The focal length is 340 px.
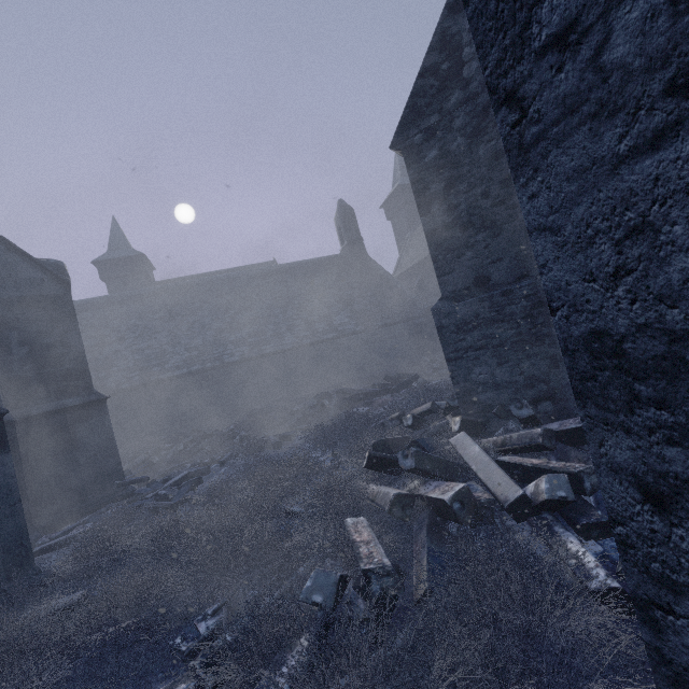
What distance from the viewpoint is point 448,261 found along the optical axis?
4.93m

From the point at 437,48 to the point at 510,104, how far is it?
457 cm

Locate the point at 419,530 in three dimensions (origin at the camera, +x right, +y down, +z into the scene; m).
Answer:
(0.65, 1.62, 3.00)

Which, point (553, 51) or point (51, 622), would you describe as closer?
point (553, 51)

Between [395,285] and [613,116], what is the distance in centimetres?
2091

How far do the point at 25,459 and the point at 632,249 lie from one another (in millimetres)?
8735

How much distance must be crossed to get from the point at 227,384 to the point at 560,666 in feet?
54.6

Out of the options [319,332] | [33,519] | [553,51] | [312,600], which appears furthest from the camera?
[319,332]

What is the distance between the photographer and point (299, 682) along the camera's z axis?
1906 mm

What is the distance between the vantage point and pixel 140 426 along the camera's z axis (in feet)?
51.4

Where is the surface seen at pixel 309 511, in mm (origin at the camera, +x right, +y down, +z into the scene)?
(-394, 1886, 3881)

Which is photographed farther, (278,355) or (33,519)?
(278,355)

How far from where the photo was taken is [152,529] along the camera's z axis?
4328 mm

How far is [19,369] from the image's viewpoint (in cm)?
654

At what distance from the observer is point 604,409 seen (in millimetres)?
1213

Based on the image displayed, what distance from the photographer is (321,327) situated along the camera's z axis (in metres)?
19.0

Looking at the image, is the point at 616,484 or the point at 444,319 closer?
the point at 616,484

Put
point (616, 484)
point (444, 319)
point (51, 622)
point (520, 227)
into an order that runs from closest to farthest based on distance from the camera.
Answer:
point (616, 484) → point (51, 622) → point (520, 227) → point (444, 319)

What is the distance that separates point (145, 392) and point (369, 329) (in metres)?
11.3

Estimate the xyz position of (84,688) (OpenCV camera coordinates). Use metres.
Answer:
(-1.82, 2.41, 2.41)

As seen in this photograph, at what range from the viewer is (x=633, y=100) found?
0.93 metres

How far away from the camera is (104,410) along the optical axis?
721cm

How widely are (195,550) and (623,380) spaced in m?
3.88
